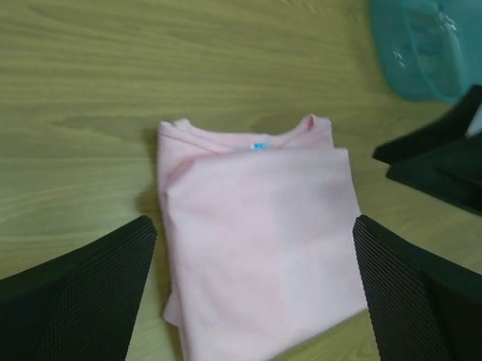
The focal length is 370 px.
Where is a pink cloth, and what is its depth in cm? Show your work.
Position in the image: (259, 216)
Edge pixels: (254, 135), (268, 359)
Apparent size = √((268 − 254)² + (359 − 135)²) = 224 px
Real size ≈ 22.1 cm
Distance = focal length × real size ÷ apparent size = 370 × 22.1 ÷ 224 = 36.5 cm
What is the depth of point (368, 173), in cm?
52.3
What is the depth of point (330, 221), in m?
0.42
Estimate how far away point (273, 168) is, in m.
0.38
